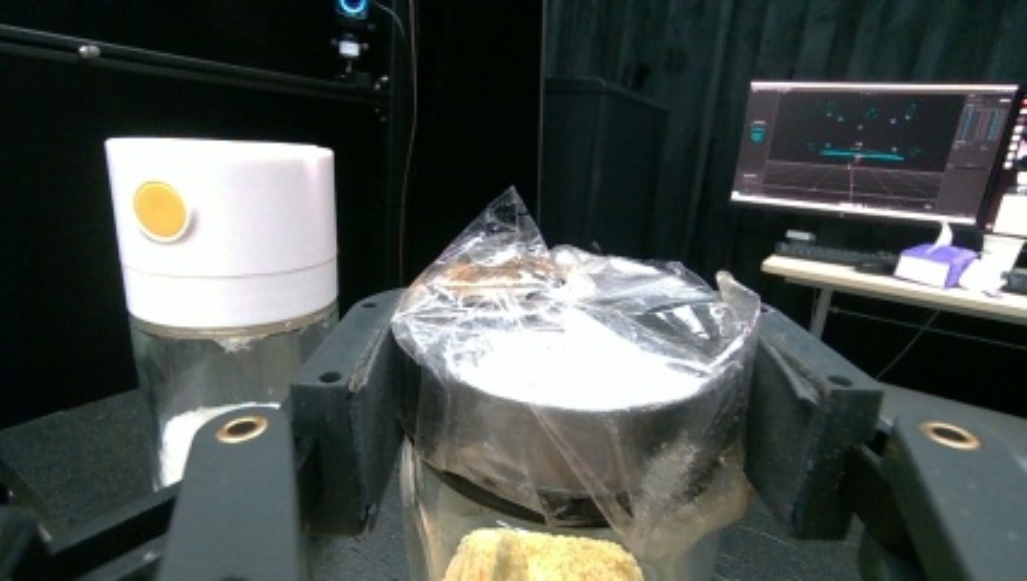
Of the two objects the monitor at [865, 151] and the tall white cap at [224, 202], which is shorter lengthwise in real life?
tall white cap
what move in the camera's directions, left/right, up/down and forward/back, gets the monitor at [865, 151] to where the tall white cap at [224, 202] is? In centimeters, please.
103.6 to the left / 35.6 down / 129.1 back
